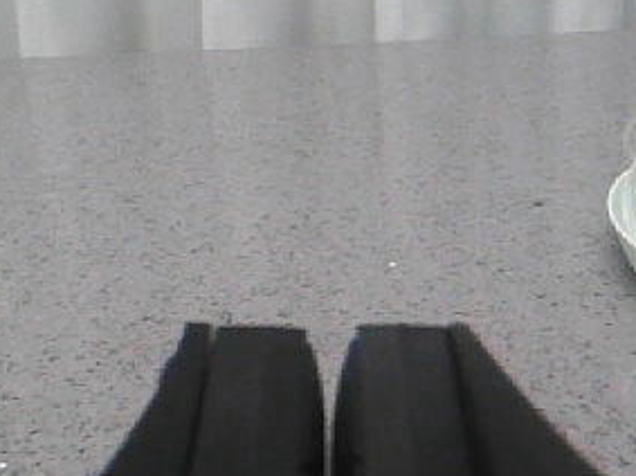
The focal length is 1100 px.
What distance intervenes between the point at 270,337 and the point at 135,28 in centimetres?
72.8

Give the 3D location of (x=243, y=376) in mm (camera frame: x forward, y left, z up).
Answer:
(105, 7, -13)

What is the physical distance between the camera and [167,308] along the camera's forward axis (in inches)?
15.75

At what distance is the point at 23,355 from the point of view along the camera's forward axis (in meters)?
0.37

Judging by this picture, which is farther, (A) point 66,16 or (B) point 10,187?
(A) point 66,16

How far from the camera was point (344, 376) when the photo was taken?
0.364 ft

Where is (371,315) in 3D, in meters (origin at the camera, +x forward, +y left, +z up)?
(0.385, -0.019, -0.027)

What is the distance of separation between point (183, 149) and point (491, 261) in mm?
214

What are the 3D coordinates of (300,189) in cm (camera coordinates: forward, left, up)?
(50.7, 0.8, 2.2)

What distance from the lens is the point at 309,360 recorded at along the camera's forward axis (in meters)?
0.11

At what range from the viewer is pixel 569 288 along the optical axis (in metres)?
0.40

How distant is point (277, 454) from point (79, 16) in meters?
0.74

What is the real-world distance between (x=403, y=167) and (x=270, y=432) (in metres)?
0.44

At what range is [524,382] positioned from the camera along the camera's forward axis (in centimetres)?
33.7

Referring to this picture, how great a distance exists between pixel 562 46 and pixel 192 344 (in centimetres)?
68.4

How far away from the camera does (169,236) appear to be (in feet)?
1.52

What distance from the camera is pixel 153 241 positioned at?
460mm

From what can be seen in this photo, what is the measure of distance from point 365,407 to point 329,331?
10.80 inches

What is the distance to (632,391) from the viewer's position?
328mm
